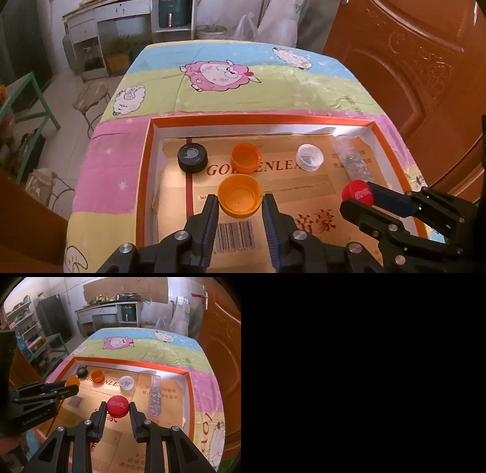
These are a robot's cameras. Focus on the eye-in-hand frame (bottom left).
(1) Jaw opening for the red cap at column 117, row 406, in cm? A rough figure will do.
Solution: ~3 centimeters
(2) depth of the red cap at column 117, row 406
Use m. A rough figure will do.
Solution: ~0.11 meters
